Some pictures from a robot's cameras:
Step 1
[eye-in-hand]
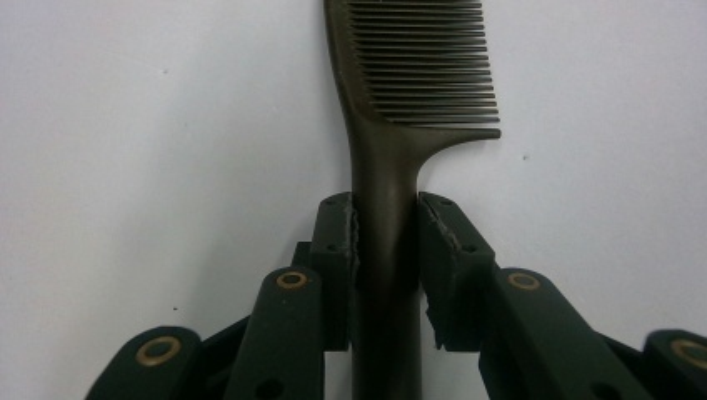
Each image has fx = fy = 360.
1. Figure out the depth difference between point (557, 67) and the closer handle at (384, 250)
2.8 centimetres
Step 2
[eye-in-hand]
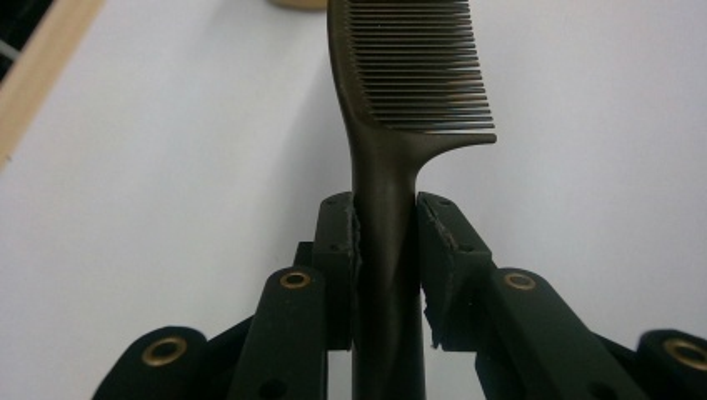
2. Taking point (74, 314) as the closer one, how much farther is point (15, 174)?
4.5 centimetres
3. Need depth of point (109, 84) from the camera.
29.1 centimetres
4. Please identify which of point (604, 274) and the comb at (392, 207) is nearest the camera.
the comb at (392, 207)
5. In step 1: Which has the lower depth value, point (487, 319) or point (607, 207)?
point (487, 319)
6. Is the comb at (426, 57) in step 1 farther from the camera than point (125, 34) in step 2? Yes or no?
no
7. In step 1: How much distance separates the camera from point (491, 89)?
10.7 centimetres
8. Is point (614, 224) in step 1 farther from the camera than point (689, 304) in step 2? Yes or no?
no
